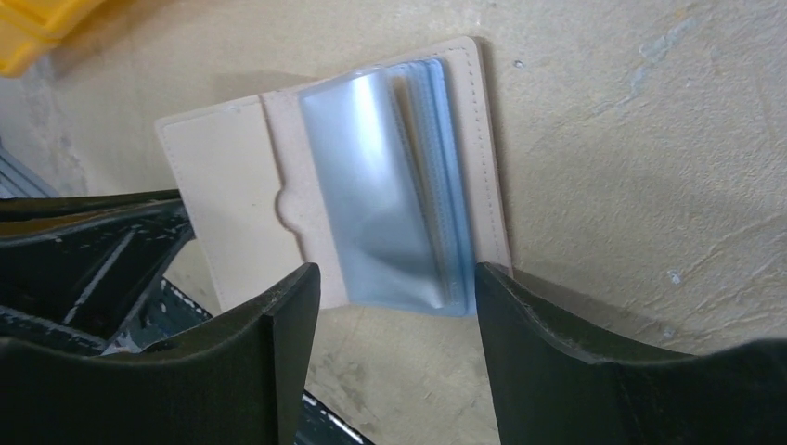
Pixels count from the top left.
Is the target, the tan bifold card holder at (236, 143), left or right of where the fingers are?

left

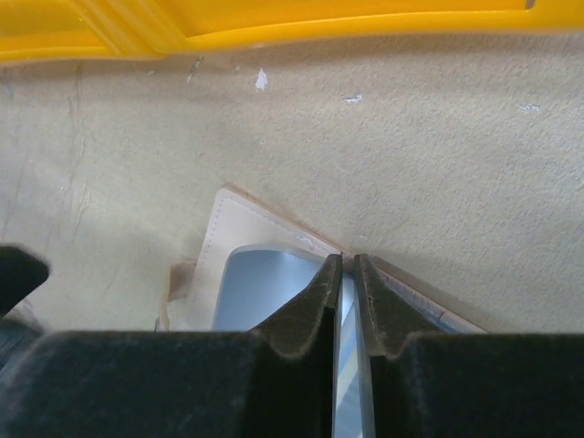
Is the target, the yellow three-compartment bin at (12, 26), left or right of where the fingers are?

left

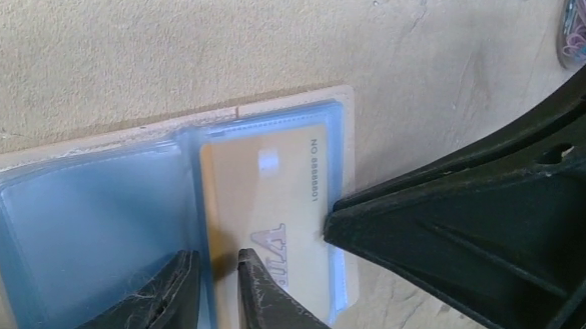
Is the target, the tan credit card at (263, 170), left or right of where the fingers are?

right

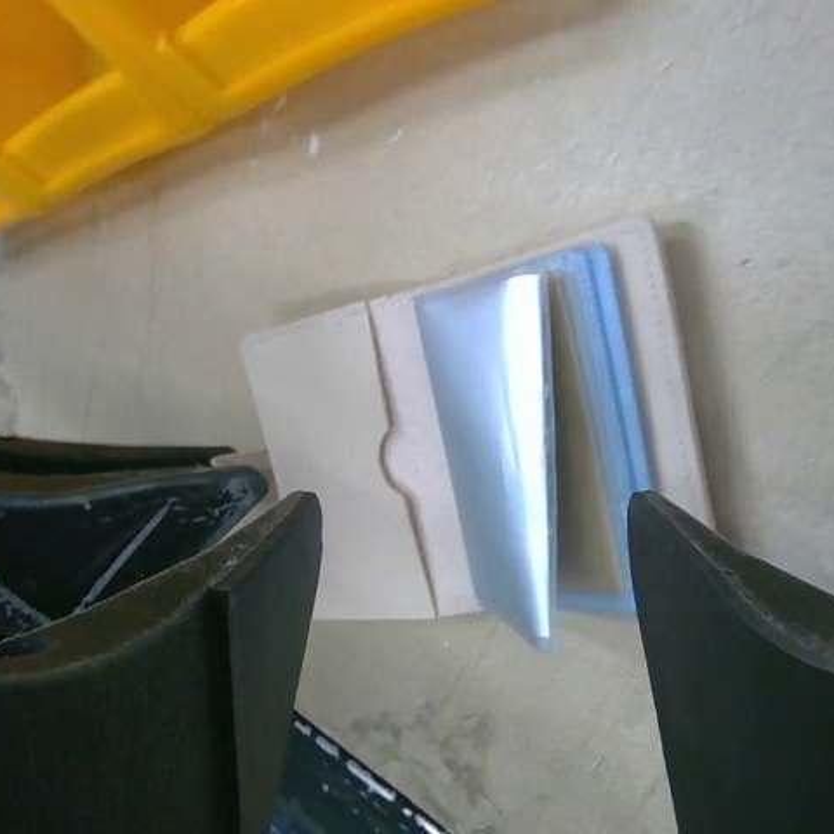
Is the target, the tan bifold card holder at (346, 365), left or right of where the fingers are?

left

